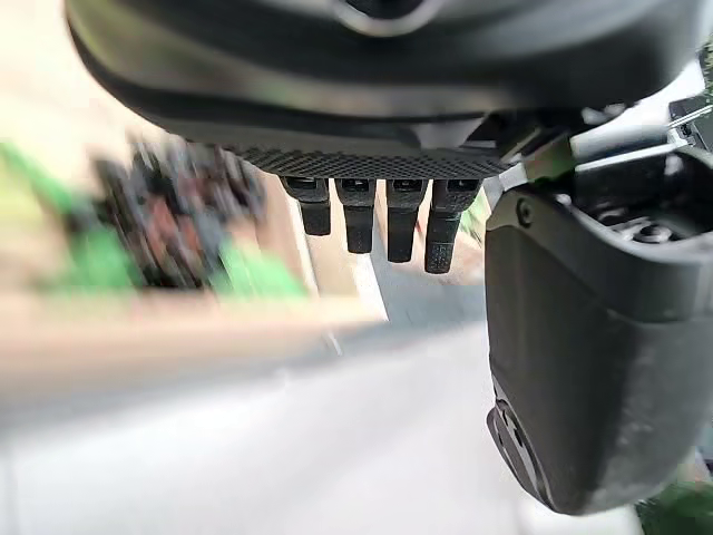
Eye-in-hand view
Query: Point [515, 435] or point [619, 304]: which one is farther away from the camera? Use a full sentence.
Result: Comparing point [515, 435] with point [619, 304], the object at greater depth is point [515, 435].
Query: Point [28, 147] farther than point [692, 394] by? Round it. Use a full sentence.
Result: The camera's distance to point [28, 147] is greater than its distance to point [692, 394] by 19 cm.
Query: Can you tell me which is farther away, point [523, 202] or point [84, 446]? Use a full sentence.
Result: In terms of distance to the camera, between point [523, 202] and point [84, 446] the larger belongs to point [84, 446].
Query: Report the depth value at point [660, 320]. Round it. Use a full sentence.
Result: Judging by eye, point [660, 320] is 4 cm from the camera.
